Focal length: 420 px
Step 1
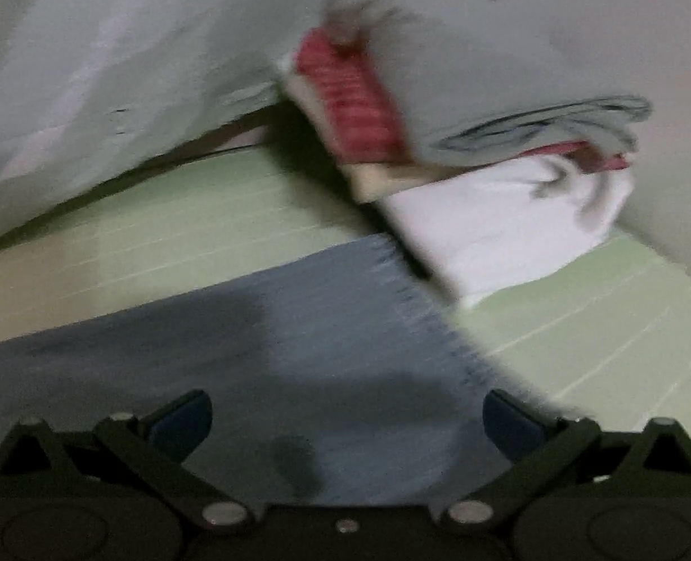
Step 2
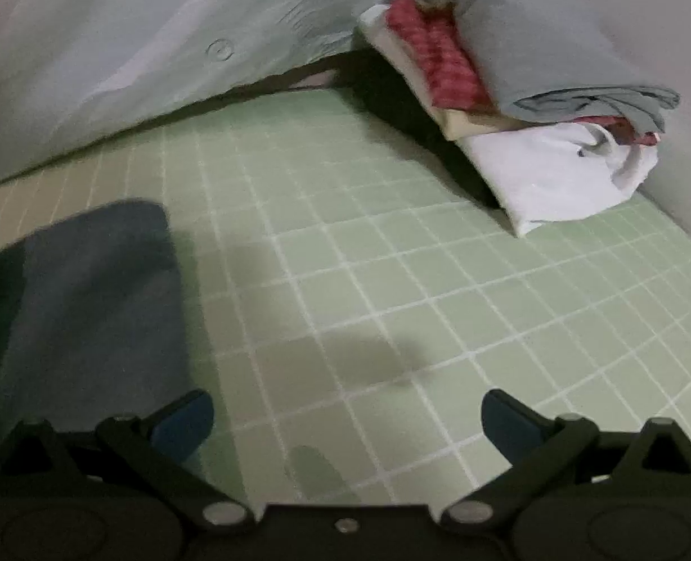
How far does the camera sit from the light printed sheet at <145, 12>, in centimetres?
Approx. 32.6 centimetres
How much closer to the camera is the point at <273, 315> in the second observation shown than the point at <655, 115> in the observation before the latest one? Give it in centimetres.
5.9 centimetres
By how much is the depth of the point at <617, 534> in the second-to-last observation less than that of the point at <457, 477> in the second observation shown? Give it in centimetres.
13.1 centimetres
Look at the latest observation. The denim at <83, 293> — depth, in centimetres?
Approx. 23.6 centimetres
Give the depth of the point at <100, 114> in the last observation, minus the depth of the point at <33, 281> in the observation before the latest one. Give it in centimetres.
8.7 centimetres
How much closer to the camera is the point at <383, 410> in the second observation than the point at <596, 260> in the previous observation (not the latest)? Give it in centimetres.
12.3 centimetres
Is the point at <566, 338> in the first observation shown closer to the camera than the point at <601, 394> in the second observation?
No
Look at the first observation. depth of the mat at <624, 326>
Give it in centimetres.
Approx. 25.2 centimetres
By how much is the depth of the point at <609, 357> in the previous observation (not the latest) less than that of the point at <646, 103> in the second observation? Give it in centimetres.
5.1 centimetres
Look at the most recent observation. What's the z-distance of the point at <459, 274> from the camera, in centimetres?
Approx. 28.2 centimetres
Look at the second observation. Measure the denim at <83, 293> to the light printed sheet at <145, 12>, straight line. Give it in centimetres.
Approx. 29.6 centimetres
